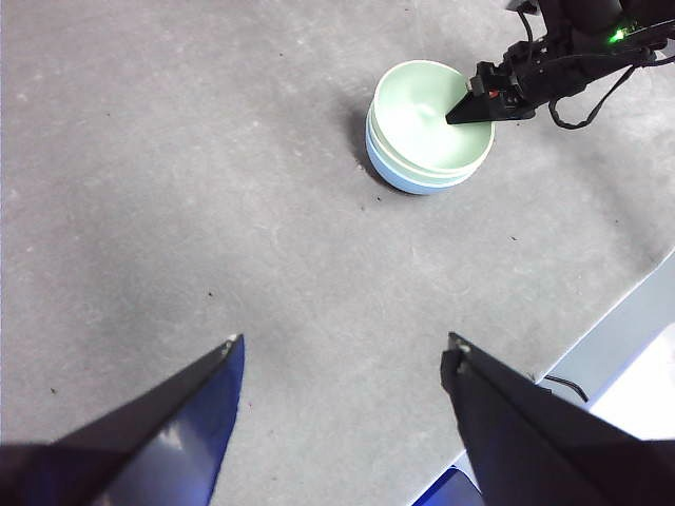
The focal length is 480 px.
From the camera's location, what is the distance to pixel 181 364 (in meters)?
0.428

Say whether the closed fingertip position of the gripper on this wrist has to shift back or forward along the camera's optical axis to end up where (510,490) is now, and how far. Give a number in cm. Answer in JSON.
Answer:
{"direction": "back", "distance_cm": 3.9}

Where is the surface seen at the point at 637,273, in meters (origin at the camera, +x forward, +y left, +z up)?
(0.588, -0.357, -0.024)

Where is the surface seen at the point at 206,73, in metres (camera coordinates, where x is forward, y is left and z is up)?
(0.599, 0.173, 0.225)

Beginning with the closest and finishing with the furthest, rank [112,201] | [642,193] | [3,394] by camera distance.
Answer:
[3,394]
[112,201]
[642,193]

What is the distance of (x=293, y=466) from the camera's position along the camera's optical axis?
0.408m

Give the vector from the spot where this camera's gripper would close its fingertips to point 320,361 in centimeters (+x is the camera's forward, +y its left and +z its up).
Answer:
(32.2, 2.4, -7.5)

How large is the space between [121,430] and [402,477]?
0.388 meters

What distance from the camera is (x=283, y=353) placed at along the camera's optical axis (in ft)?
1.478

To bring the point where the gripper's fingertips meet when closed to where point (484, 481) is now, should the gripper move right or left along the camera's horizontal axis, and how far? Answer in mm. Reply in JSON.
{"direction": "right", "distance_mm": 31}

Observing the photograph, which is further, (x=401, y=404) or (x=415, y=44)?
(x=415, y=44)

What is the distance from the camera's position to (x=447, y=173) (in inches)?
19.70

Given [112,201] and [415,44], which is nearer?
[112,201]

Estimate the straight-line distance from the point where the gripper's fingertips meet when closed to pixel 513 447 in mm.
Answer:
53

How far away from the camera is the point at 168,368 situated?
42.3cm

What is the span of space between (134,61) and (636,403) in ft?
2.263

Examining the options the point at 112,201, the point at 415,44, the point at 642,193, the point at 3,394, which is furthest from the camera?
the point at 415,44

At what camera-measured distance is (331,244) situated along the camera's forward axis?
51.7cm

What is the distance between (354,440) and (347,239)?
0.205 metres

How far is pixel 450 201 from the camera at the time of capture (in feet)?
1.903

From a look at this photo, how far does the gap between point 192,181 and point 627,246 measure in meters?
0.533

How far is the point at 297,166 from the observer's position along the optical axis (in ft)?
1.831

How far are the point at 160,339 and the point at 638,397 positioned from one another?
491 mm

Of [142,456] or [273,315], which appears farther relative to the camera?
[273,315]

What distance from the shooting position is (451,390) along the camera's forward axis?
0.123m

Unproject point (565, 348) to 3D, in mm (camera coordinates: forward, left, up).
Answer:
(517, -237, -102)

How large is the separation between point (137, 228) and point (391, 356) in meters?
0.283
